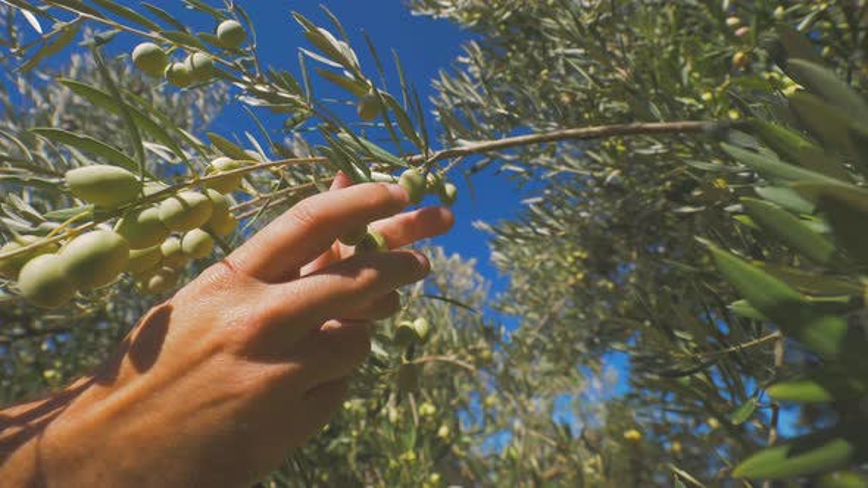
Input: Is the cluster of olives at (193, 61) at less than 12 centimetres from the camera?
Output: nope
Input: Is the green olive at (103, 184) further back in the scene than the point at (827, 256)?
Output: yep
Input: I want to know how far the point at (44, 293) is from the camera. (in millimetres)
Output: 207
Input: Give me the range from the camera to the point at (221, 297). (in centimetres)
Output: 26.3
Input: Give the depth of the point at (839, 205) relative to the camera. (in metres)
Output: 0.142
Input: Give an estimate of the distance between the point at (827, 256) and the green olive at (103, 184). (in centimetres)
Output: 23.0
